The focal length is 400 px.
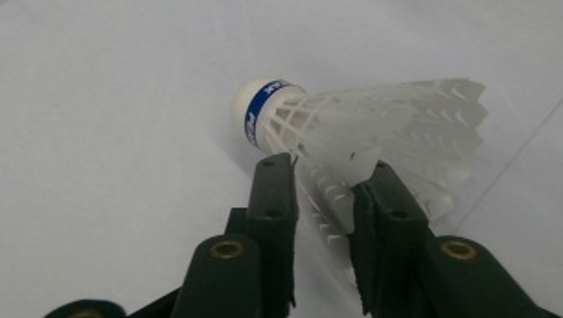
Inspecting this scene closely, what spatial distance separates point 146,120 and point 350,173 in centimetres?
10.4

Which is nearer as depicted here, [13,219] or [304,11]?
[13,219]

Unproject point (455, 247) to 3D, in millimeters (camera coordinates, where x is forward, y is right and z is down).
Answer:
(71, 32, 16)

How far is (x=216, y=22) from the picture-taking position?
186 millimetres

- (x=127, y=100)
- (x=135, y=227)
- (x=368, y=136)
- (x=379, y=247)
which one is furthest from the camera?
(x=127, y=100)

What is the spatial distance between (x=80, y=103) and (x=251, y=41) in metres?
0.080

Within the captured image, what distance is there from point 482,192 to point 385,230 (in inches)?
3.15

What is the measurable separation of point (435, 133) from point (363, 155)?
2.8 centimetres

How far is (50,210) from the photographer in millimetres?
158

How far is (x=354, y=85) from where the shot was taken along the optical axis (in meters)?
0.162

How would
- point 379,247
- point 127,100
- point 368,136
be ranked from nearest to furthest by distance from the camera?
point 379,247 → point 368,136 → point 127,100

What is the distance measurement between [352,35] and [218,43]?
0.059 meters

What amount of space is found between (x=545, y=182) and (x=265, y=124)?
9.8cm

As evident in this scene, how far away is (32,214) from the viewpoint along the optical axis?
0.158m

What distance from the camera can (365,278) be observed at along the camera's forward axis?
8.2 centimetres

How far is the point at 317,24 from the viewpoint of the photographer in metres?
0.177

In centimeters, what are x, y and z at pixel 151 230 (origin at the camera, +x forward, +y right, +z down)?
(14.8, -4.8, 2.7)

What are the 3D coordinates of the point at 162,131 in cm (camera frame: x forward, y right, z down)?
(16.6, -4.9, -1.1)

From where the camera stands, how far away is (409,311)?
76 mm

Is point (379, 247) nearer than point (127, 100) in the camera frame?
Yes

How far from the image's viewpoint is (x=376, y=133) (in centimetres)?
10.2

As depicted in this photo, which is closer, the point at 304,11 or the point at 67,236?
the point at 67,236

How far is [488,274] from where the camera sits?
63 millimetres
